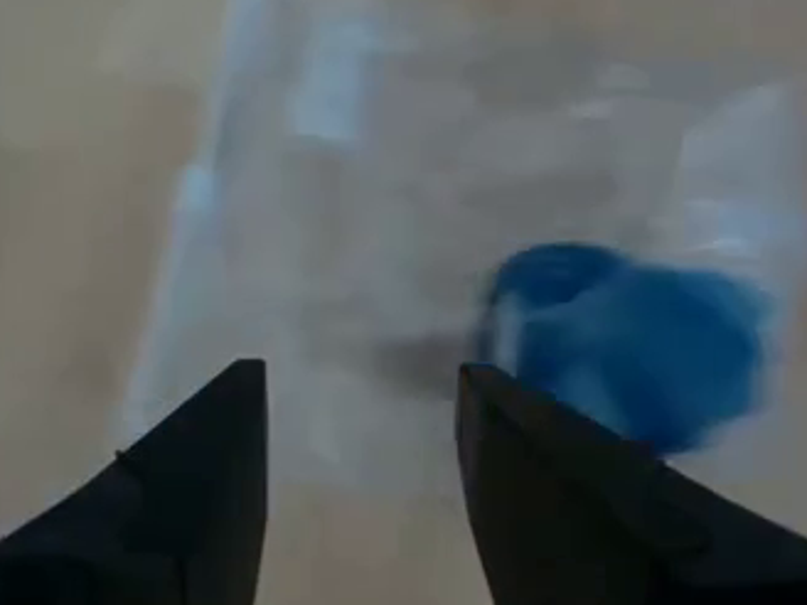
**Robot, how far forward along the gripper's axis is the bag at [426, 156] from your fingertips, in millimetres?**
Approx. 152mm.

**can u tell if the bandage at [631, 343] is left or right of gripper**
Right.

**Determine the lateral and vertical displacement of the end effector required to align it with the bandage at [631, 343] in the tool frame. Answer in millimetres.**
Go 71mm to the right and 30mm down.

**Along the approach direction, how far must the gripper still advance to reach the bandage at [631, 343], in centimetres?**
The bandage at [631, 343] is 7.4cm ahead.

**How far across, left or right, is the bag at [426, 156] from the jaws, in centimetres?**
That's 3.4cm to the right.

